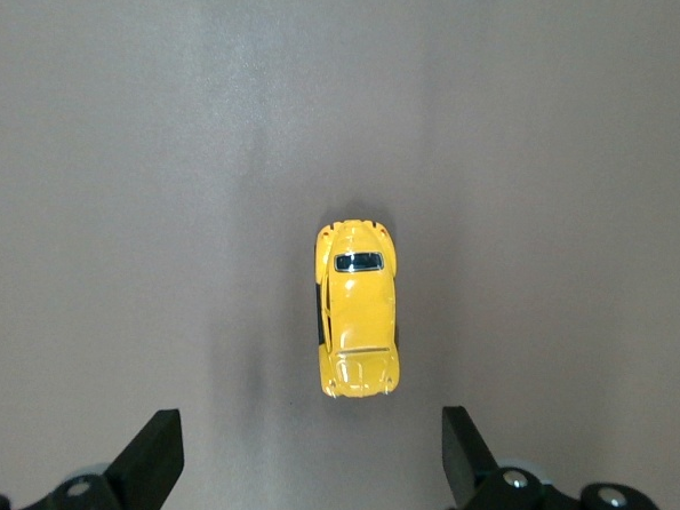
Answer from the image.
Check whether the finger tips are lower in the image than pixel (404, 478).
no
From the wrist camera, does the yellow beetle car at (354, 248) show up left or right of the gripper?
right
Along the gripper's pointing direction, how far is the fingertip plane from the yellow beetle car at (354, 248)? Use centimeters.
9.6 cm
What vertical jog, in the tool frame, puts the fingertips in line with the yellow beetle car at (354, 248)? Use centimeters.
up by 5.2 cm
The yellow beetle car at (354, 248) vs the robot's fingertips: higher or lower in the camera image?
higher
